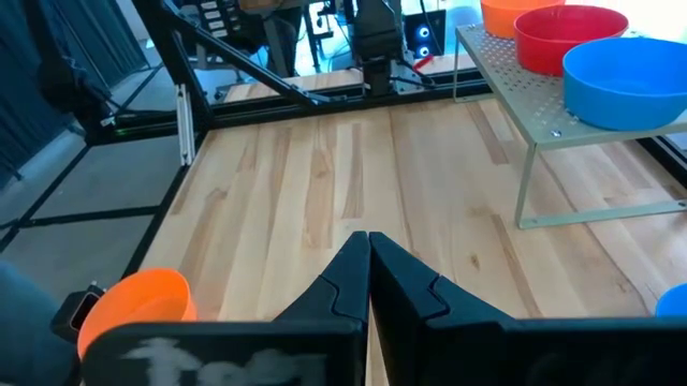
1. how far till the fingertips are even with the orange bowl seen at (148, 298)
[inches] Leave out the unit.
10.2
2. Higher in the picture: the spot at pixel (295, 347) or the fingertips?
The fingertips.
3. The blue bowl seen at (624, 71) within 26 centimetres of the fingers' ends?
No.
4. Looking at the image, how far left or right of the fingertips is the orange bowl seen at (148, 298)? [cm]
25.1 to the left
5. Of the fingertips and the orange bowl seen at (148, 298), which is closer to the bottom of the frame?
The orange bowl seen at (148, 298).
